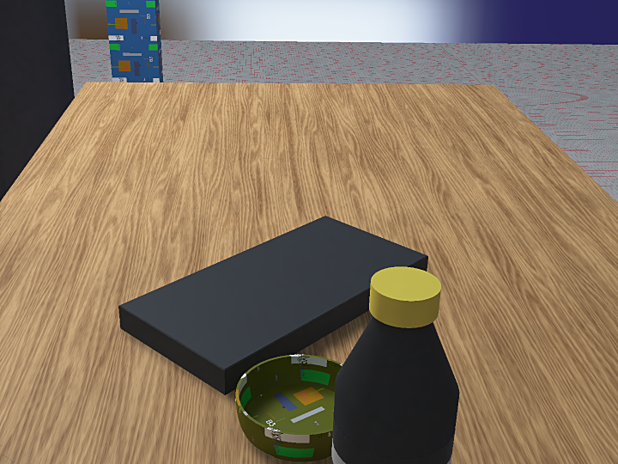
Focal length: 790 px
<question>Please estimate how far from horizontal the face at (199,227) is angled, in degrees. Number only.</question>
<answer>0</answer>
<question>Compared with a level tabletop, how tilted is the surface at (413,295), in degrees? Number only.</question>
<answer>0</answer>
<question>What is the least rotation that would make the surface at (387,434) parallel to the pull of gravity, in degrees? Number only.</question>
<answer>0</answer>
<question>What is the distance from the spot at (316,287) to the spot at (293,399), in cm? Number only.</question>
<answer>13</answer>
